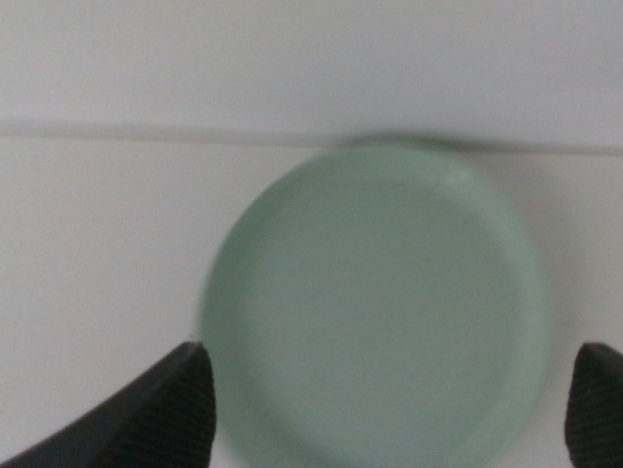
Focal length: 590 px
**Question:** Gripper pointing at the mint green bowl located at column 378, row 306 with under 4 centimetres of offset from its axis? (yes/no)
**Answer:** no

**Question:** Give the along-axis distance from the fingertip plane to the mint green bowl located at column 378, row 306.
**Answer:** 0.179 metres

